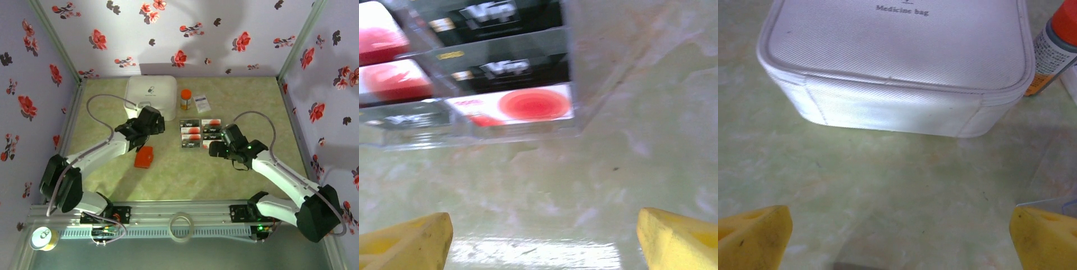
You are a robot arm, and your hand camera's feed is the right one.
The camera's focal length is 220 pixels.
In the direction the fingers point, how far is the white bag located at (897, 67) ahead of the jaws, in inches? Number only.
5.1
